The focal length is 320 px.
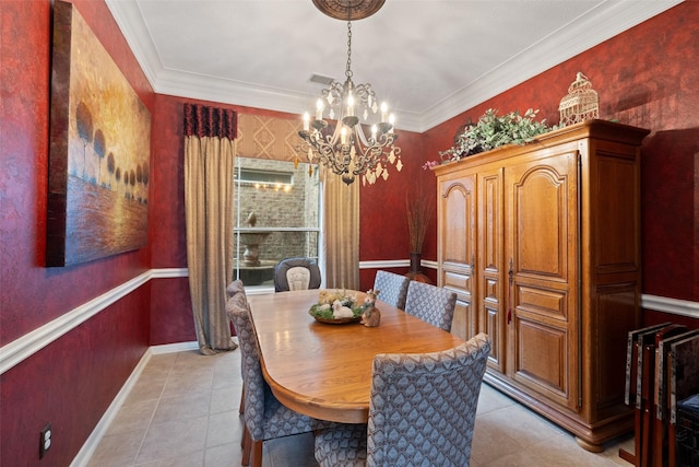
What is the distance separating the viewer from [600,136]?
2027 millimetres

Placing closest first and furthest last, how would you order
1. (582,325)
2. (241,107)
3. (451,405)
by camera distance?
(451,405)
(582,325)
(241,107)

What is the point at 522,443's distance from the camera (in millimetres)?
2066

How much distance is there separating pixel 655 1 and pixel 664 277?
181cm

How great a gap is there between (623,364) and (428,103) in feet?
10.7

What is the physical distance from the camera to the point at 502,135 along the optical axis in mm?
2611

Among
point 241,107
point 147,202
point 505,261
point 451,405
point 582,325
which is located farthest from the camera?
point 241,107

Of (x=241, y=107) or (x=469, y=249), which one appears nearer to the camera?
(x=469, y=249)

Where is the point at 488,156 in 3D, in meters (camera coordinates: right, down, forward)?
(1.19, -0.65, 2.76)

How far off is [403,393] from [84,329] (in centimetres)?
187

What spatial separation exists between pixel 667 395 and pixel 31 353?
3.04m

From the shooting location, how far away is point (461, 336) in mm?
3094

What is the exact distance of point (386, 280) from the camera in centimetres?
296

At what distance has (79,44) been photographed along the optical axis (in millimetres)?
1579

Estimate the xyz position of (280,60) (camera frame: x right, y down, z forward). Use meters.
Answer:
(-0.67, -1.66, 3.11)

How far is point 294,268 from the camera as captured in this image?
3.38 m

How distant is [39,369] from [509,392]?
2.93 metres

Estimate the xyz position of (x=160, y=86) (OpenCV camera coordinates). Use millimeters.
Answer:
(-1999, -1544, 3414)

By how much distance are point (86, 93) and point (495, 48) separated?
3046mm

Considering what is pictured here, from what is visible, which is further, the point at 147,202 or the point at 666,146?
the point at 147,202

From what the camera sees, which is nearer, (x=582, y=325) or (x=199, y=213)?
(x=582, y=325)

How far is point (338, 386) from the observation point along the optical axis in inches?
48.9

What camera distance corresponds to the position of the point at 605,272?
6.77ft
